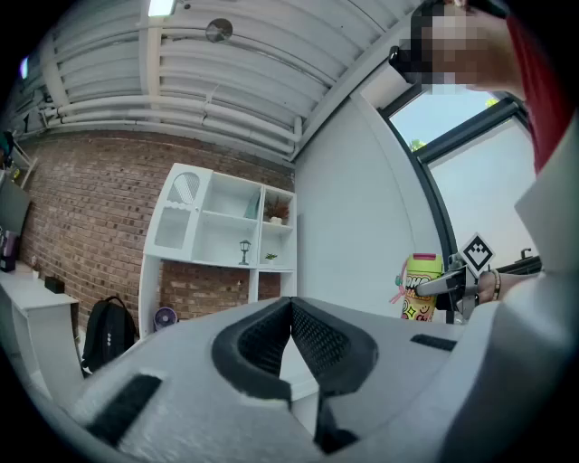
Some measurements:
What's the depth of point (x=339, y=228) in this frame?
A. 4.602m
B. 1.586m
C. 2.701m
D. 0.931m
D
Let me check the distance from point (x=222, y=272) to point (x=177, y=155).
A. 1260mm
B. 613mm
A
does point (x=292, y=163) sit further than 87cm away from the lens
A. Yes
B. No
A
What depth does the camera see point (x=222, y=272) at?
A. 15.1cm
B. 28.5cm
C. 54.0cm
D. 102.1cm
D
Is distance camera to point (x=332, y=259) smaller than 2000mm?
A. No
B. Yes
B
